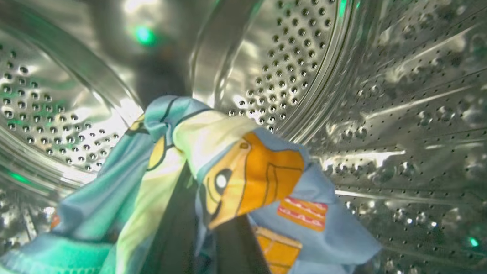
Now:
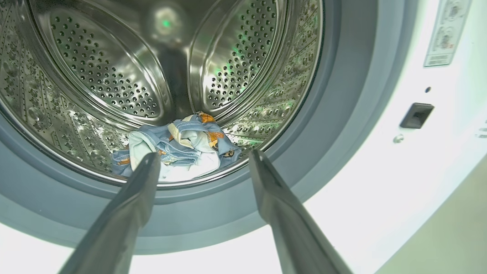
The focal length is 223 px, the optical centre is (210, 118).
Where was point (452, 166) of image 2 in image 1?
out of view
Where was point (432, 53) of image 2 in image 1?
out of view
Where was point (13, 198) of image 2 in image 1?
out of view
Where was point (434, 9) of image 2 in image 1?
out of view
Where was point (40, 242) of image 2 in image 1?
out of view
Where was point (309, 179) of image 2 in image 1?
out of view
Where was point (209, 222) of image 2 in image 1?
out of view
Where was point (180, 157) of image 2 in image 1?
out of view
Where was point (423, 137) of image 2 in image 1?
out of view
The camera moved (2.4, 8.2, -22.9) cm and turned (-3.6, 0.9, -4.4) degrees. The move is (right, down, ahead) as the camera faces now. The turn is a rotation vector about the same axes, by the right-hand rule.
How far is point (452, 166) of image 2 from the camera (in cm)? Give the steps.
Same point in image 1: out of view, so can't triangulate
Depth ≈ 18.6 cm
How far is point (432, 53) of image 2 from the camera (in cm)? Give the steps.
Same point in image 1: out of view, so can't triangulate
Depth ≈ 13.6 cm
